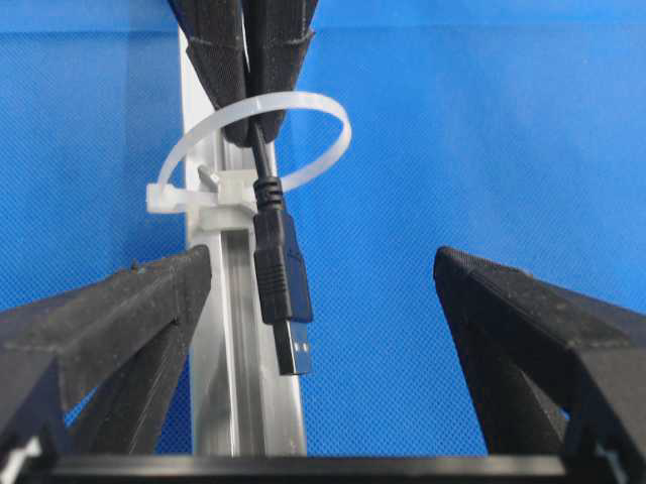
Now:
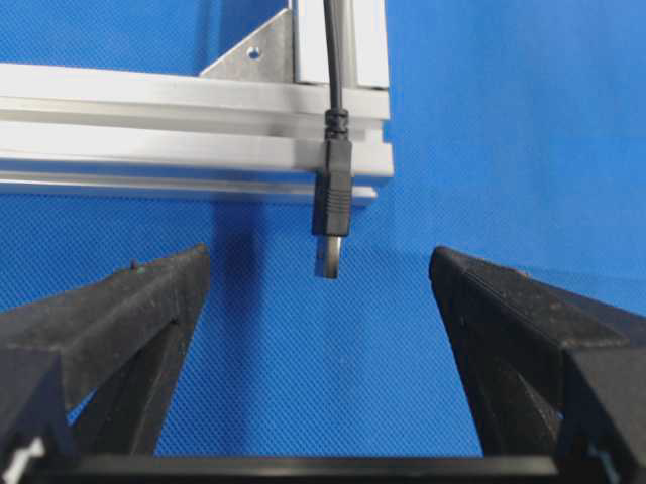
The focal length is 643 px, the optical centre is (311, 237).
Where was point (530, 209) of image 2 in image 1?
out of view
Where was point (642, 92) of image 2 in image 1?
out of view
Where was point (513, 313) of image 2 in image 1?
on the gripper
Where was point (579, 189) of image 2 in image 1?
out of view
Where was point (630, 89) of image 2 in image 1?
out of view
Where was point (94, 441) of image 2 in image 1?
on the gripper
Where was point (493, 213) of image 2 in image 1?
out of view
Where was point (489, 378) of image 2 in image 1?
on the gripper
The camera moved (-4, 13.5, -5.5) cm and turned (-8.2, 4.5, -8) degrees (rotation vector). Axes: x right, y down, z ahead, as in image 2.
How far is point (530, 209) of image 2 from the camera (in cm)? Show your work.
Same point in image 1: out of view, so can't triangulate
Depth: about 22.2 cm
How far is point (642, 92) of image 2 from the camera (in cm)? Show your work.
Same point in image 1: out of view, so can't triangulate
Depth: about 24.8 cm
